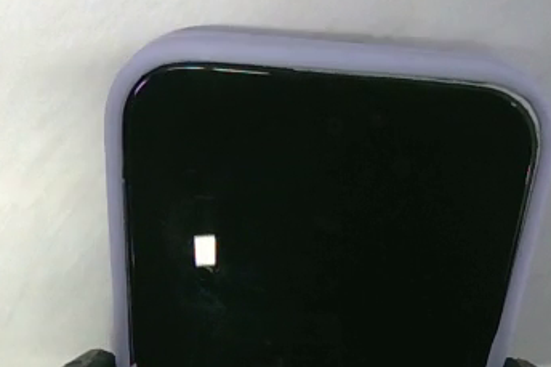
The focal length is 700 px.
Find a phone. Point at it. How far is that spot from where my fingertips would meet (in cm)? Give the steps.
Where the fingertips would meet: pixel (305, 365), depth: about 14.9 cm
Phone: pixel (327, 164), depth: about 11.6 cm
Forward = object depth - fingertip depth = 11.6 - 14.9 = -3.3 cm
Right of the fingertips: about 0.4 cm
Down from the fingertips: about -3.7 cm
Total distance = sqrt(forward^2 + right^2 + down^2) = sqrt((-3.3)^2 + 0.4^2 + (-3.7)^2) = 5.0 cm
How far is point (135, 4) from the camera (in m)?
0.116
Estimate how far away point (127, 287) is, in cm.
12.7
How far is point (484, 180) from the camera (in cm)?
11.7
